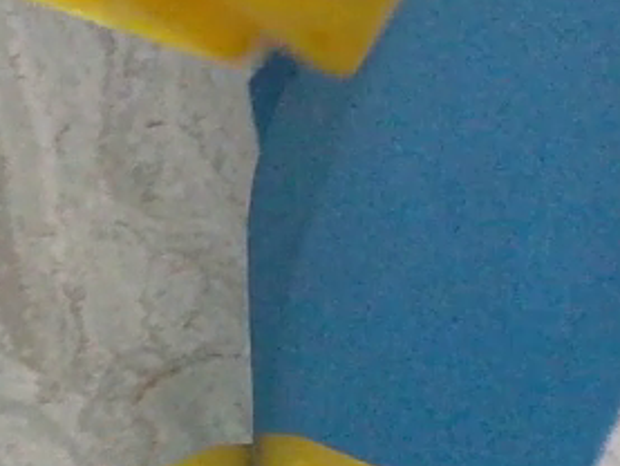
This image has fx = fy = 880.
Along the camera's viewing axis, the point at column 5, row 68 is 6.5 inches out.
The point at column 5, row 68 and the point at column 27, row 283 are 1.7 inches apart.
The distance from the camera to the point at column 27, row 283 comes out to 6.0 inches.
Relative to the camera, the point at column 578, row 164 sits at a depth of 6.8 inches.
